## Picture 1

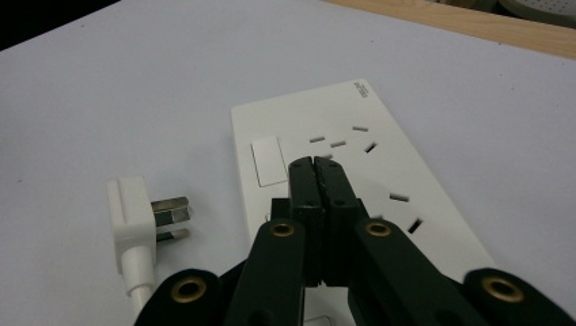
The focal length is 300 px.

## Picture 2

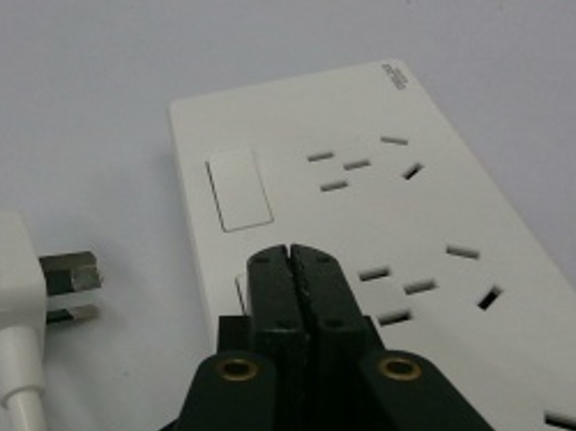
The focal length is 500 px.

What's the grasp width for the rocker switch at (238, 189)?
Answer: 13 mm
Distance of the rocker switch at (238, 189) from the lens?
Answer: 141 mm
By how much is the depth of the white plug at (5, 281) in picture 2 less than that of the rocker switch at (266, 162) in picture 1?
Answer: 25 mm
